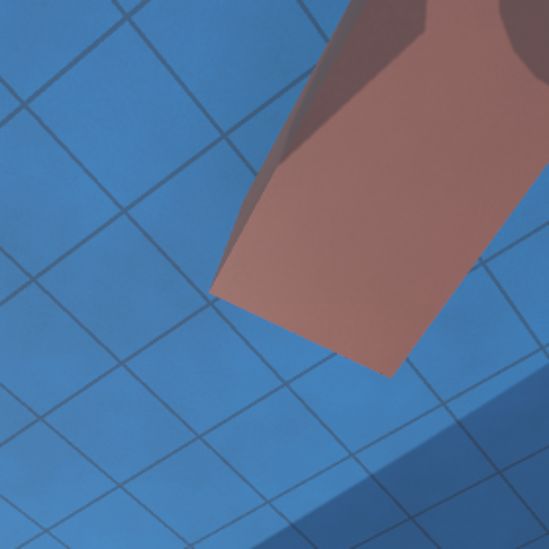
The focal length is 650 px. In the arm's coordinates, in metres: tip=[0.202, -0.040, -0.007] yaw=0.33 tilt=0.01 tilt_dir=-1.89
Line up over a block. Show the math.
Block: pixel (418, 130)
Where the gripper would land: (298, 267)
Error right in the image ≈ 0.026 m
Error up in the image ≈ 0.054 m
Image right, in the arm's axes = (cos(yaw), sin(yaw)) = (cos(0.33), sin(0.33)) = (0.946, 0.324)
Image up, in the arm's axes = (-sin(yaw), cos(yaw)) = (-0.324, 0.946)
Move = error right · image right + error up · image up = 0.026 · (0.946, 0.324) + 0.054 · (-0.324, 0.946) = (0.007, 0.060) m
New position = tip + move = (0.202, -0.040) + (0.007, 0.060) = (0.209, 0.020) m
Length of the move = √(0.007² + 0.060²) = 0.060 m
Lined up before the move (within 0.02 m)? 0.060 ≥ 0.02, so no
